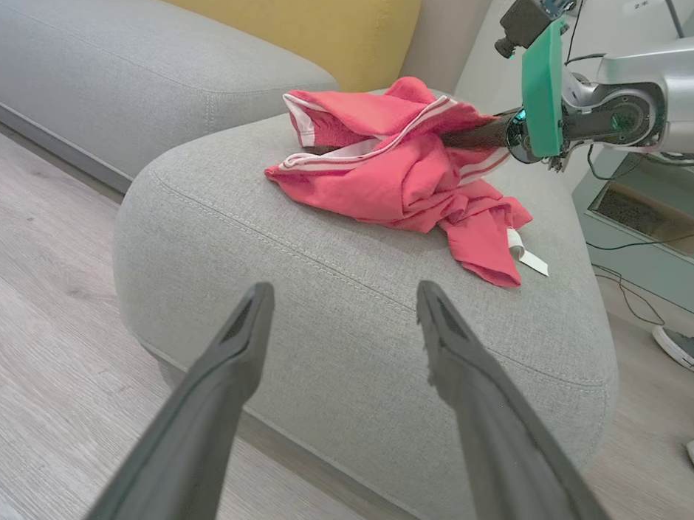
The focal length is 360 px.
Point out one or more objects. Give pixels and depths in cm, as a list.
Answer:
- red clothing (393, 172): 31.6 cm

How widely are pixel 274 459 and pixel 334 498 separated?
0.314 ft

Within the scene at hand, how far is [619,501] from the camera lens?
0.586 m

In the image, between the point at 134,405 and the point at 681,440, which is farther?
the point at 681,440

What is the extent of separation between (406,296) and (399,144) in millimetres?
142

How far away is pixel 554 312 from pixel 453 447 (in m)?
0.156

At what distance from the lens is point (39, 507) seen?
395mm

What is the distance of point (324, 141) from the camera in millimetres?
399

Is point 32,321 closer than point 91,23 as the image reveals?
Yes

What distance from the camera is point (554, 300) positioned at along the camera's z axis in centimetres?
34.8

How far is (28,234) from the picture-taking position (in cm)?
67.9

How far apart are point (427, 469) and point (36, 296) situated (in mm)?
651

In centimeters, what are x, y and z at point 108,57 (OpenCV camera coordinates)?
(-43.5, -36.9, 63.7)

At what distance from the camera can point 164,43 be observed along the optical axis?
2.245 ft

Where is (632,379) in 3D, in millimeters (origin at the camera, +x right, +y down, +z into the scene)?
(684, 288, 839)

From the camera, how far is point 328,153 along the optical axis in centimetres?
39.8

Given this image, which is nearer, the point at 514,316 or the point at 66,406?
the point at 514,316

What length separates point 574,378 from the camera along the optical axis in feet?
0.988
